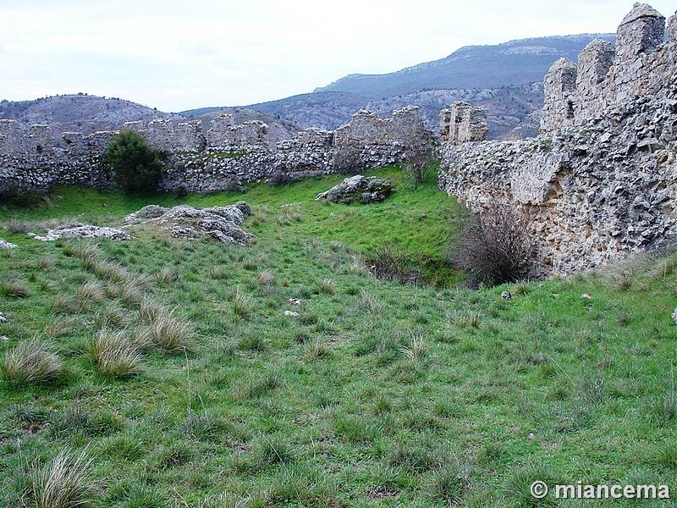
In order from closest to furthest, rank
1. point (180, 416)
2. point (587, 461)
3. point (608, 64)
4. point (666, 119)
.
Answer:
point (587, 461) < point (180, 416) < point (666, 119) < point (608, 64)

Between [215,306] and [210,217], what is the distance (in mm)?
7924

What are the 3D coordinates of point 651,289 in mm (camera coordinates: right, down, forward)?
(4979, 559, 7723)

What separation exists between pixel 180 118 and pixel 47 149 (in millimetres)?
42576

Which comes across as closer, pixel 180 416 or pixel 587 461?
pixel 587 461

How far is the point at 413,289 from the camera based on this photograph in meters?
10.7

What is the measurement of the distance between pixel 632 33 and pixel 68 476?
490 inches

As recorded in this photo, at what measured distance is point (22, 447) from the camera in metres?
3.74

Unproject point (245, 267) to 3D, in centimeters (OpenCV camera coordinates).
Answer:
(-223, 32, 1166)

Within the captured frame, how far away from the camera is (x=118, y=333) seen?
5859 millimetres

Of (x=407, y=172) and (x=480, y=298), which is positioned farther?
(x=407, y=172)

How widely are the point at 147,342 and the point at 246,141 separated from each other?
22004 mm

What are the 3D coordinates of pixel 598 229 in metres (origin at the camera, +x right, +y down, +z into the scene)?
(5.55, -0.53, 10.35)

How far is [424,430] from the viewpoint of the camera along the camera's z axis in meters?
4.49

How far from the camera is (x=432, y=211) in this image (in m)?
17.8

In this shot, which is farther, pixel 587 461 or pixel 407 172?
pixel 407 172

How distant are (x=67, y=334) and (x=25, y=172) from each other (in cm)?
2272

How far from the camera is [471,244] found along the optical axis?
12.3 metres

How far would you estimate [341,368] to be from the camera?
6129mm

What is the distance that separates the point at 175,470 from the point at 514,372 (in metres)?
4.02

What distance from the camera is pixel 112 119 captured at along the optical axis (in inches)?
2512

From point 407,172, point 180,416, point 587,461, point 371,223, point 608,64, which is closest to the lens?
point 587,461

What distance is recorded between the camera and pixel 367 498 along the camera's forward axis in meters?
3.58
